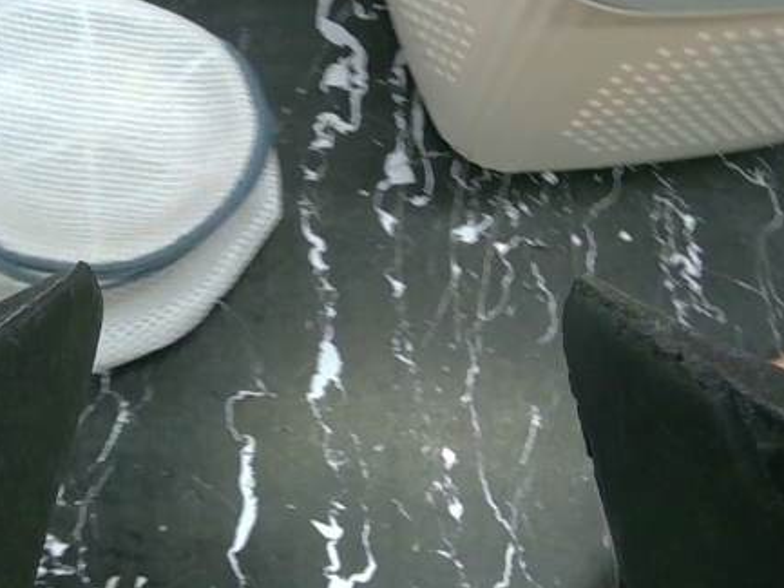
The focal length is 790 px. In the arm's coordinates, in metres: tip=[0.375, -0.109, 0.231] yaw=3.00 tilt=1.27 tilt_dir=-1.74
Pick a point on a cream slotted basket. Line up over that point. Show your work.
Cream slotted basket: pixel (614, 44)
Where the gripper would land: (287, 424)
Gap right in the picture ≈ 0.109 m
Gap up in the picture ≈ 0.119 m
Picture right, in the arm's axes = (cos(yaw), sin(yaw)) = (cos(3.00), sin(3.00)) = (-0.990, 0.141)
Picture up, in the arm's axes = (-sin(yaw), cos(yaw)) = (-0.141, -0.990)
Move = gap right × picture right + gap up × picture up = 0.109 × (-0.990, 0.141) + 0.119 × (-0.141, -0.990) = (-0.125, -0.102) m
New position = tip + move = (0.375, -0.109) + (-0.125, -0.102) = (0.250, -0.211) m
Length of the move = √((-0.125)² + (-0.102)²) = 0.161 m
Already lined up (within 0.02 m)? 0.161 ≥ 0.02, so no
